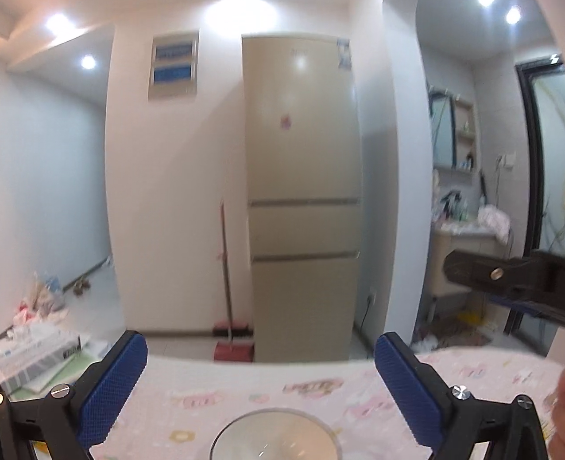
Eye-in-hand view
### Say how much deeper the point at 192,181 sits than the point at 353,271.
Around 1.0 ft

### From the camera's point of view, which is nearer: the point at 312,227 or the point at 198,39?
The point at 312,227

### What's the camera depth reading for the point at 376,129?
Around 4.9 ft

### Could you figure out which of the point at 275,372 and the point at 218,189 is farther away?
The point at 218,189

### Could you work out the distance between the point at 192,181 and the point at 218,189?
Around 0.6 ft

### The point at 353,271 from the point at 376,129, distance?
Around 2.8 ft

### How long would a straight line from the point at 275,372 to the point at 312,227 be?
Around 2.7 ft

